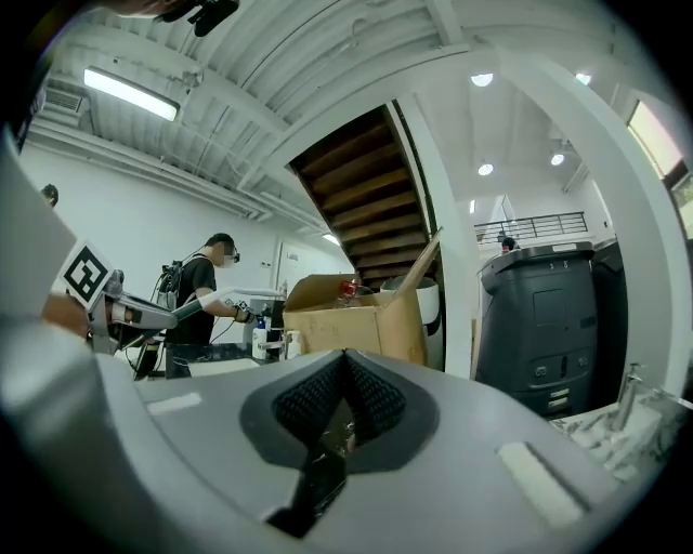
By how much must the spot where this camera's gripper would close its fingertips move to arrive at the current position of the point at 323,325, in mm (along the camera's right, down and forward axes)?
(-76, 135, 451)

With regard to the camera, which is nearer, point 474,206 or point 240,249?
point 240,249

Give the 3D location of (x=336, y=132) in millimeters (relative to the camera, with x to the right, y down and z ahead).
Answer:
(-115, -1504, 1453)

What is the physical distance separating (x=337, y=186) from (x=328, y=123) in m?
0.757

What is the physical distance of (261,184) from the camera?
2089mm

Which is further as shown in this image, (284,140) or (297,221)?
(297,221)

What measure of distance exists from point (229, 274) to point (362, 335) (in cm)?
256.8

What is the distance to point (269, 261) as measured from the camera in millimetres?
2794

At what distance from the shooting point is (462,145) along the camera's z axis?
2.514 metres

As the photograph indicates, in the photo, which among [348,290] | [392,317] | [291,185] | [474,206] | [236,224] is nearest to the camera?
[392,317]

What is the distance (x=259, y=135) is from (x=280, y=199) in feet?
3.064

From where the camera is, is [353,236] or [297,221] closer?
[353,236]

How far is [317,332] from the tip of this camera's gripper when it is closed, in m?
0.507

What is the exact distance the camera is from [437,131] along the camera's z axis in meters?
2.289

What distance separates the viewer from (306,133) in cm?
123.0

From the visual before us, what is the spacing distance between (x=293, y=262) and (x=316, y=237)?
3.005 ft

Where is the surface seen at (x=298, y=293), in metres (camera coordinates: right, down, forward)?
(-0.226, 0.103, 0.743)

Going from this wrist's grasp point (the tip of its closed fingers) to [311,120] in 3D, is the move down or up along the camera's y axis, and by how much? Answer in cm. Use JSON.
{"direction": "up", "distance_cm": 137.3}

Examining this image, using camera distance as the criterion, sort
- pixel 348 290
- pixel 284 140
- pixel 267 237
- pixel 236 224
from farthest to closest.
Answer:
pixel 267 237, pixel 236 224, pixel 284 140, pixel 348 290

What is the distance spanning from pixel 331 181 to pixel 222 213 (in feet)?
6.073

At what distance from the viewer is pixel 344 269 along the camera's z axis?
451.2 cm

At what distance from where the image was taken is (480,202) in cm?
432.2

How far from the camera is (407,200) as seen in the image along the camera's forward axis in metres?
1.646

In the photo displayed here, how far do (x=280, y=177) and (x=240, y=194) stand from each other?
32.17 inches

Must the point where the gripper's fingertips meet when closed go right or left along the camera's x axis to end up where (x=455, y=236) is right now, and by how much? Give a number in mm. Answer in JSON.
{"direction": "right", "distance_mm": 440}

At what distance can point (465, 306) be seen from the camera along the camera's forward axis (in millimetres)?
519

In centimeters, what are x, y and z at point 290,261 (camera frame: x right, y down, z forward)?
(-112.1, -21.0, 317.0)
